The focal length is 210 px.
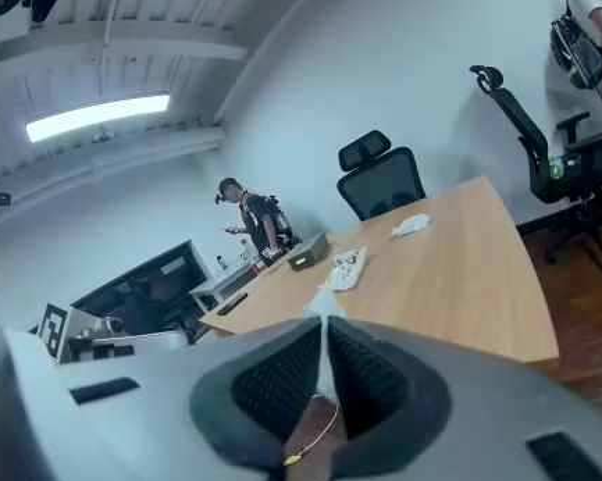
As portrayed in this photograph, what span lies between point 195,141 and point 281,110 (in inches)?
52.85

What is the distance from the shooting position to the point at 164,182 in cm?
276.5

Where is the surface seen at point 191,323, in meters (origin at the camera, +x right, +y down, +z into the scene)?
(-1.520, 1.155, 2.728)

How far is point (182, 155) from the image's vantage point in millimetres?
2664

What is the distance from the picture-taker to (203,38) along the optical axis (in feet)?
4.513

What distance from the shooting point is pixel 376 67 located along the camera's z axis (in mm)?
1237

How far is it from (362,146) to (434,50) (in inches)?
35.76

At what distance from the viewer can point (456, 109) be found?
105.6 centimetres

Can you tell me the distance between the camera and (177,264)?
284.7cm

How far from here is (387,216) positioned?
0.918 m

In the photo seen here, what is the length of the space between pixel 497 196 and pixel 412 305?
42.5 cm

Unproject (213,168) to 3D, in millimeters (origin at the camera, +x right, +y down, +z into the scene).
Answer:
(-1349, -1060, 3001)

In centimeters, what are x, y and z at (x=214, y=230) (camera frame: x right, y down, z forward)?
(-130.9, -14.2, 311.9)

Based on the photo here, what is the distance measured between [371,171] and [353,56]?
3.385ft

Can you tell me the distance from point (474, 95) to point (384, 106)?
67.7 centimetres

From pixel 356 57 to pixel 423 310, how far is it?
73.42 inches

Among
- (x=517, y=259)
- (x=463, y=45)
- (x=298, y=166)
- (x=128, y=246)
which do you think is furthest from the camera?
(x=128, y=246)

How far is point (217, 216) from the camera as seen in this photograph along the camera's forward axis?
316.3cm

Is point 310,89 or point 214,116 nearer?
point 310,89

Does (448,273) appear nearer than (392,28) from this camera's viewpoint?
Yes

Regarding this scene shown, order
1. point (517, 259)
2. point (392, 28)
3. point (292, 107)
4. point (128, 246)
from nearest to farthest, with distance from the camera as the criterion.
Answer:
point (517, 259) → point (392, 28) → point (292, 107) → point (128, 246)

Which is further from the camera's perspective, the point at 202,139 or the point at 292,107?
the point at 202,139

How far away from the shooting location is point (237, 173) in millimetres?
2931
